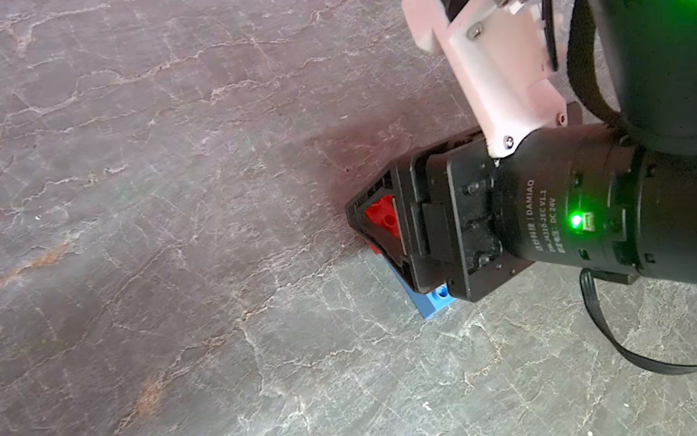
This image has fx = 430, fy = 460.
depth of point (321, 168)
about 12.7 in
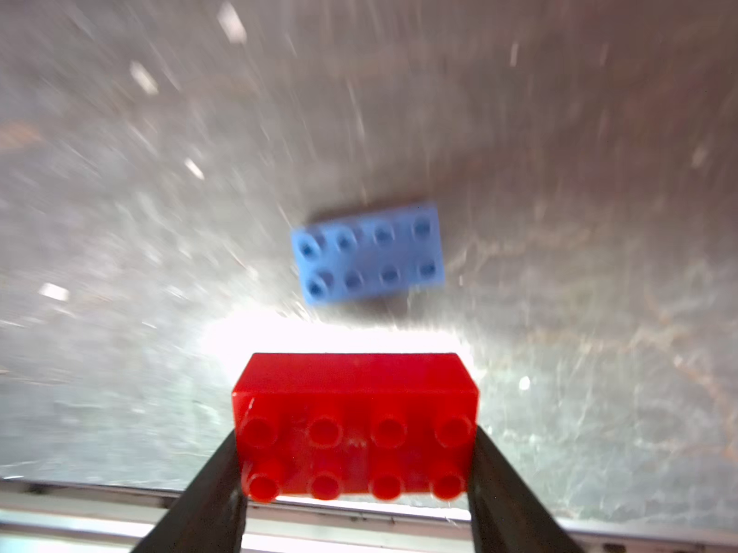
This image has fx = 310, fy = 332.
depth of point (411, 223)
about 5.2 in
